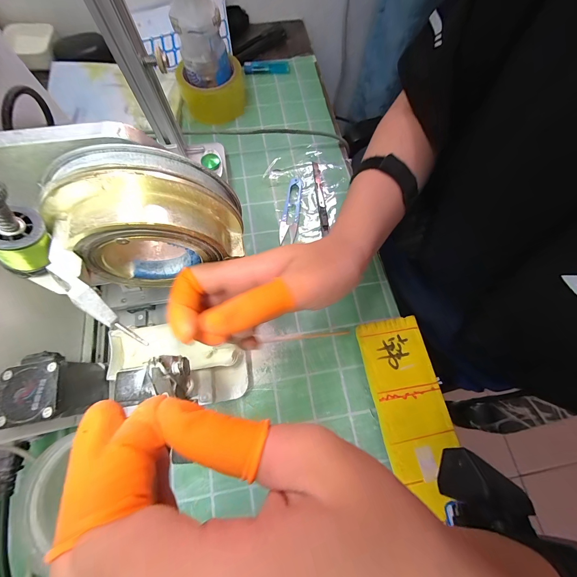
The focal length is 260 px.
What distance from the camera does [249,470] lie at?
0.319ft

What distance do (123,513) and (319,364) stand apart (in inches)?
9.25

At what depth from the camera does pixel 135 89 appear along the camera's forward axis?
0.268 meters

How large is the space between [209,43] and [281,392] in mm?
451

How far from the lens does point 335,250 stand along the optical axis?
0.594 ft

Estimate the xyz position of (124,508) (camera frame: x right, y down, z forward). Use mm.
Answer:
(-50, 68, 80)

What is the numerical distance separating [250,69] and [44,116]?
33.2 centimetres

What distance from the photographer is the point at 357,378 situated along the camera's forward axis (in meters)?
0.294

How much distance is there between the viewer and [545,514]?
37.3 cm

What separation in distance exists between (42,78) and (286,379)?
2.135 feet

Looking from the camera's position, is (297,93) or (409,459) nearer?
(409,459)

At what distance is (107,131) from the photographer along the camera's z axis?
0.444 feet

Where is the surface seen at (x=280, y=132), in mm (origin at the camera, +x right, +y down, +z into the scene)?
(-11, -234, 390)

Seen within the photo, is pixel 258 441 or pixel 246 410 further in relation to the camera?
pixel 246 410

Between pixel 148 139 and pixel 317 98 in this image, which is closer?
pixel 148 139

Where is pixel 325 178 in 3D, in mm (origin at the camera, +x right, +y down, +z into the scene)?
(56, -162, 384)

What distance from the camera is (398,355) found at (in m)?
0.281

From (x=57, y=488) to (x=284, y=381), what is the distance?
0.218 meters

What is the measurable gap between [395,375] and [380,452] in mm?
82

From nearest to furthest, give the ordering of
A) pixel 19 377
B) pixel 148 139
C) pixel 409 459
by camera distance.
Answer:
pixel 148 139 < pixel 19 377 < pixel 409 459

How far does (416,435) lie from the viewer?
256 millimetres

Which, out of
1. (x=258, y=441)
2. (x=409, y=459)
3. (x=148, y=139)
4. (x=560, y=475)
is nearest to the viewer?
(x=258, y=441)

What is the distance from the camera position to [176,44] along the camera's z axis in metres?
0.442
